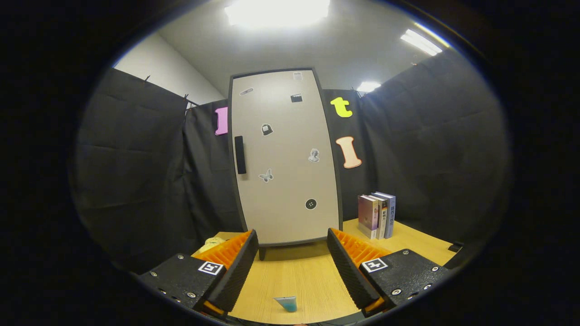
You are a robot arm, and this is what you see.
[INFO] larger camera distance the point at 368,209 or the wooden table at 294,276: point at 368,209
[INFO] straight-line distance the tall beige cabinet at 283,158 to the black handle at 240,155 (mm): 137
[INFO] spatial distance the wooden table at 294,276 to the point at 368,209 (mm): 460
